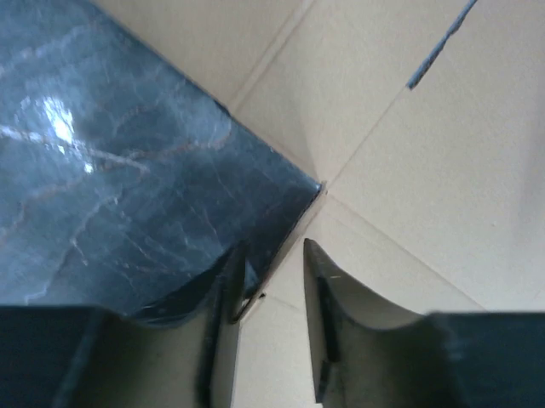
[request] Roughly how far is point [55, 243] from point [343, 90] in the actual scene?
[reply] 129 millimeters.
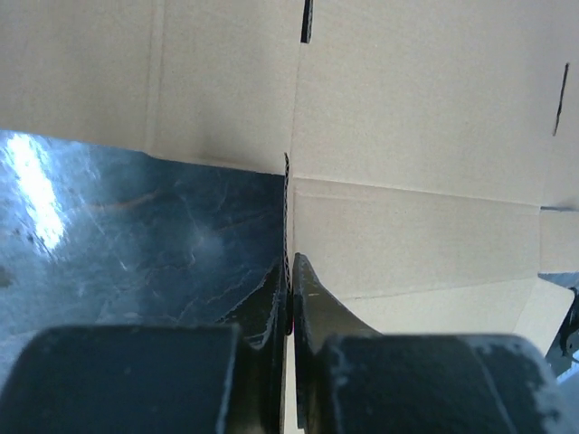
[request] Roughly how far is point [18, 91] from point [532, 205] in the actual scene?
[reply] 358 millimeters.
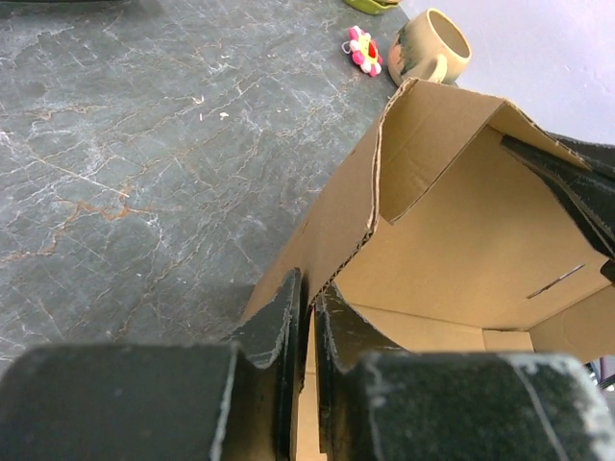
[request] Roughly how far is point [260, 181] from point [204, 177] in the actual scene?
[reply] 50 millimeters.
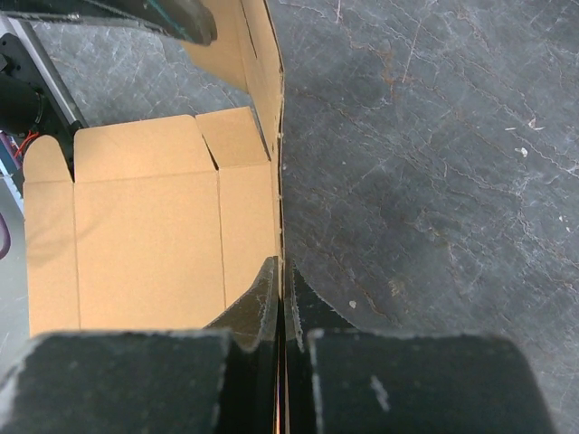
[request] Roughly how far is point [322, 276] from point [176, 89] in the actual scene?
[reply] 255 millimeters.
